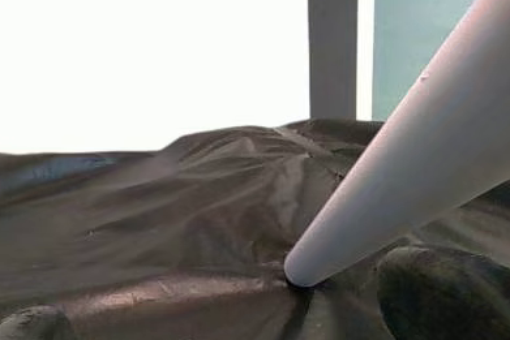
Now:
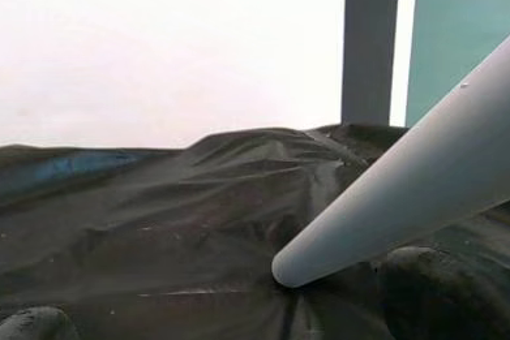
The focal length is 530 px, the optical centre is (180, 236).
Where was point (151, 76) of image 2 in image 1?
[124, 81]
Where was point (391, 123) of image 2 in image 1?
[358, 117]
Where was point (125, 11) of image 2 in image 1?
[95, 18]
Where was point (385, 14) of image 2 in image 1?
[347, 13]
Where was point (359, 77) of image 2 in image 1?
[325, 74]
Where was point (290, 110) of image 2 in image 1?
[260, 108]
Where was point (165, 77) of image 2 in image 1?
[137, 82]
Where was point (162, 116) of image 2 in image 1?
[136, 120]
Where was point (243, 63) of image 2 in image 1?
[212, 65]
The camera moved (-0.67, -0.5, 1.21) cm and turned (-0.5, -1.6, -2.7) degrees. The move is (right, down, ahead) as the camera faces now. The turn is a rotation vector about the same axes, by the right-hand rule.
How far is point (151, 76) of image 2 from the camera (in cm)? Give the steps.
Match in image 1: (124, 81)
Lens distortion: small
With the camera's turn undone = (124, 81) rotated by (0.5, 1.6, 2.7) degrees = (146, 74)
Parallax in x = 146 - 151 = -5 px, too small to triangulate
Estimated depth ≈ 55.5 cm
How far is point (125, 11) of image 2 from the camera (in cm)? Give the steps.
Match in image 1: (95, 18)
Lens distortion: small
With the camera's turn undone = (95, 18) rotated by (0.5, 1.6, 2.7) degrees = (120, 10)
Parallax in x = 120 - 125 = -5 px, too small to triangulate
Estimated depth ≈ 53.4 cm
